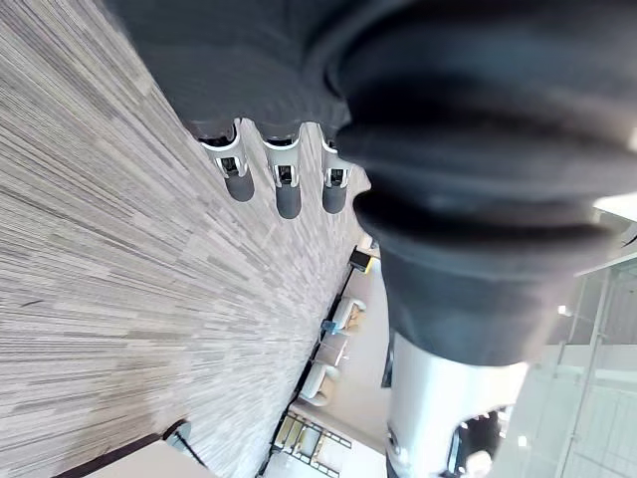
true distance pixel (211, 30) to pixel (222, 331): 66 inches
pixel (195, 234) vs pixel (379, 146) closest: pixel (379, 146)
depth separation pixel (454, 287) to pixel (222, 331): 60 inches
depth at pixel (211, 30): 2 inches
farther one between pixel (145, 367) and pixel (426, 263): pixel (145, 367)
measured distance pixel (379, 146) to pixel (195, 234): 45 inches
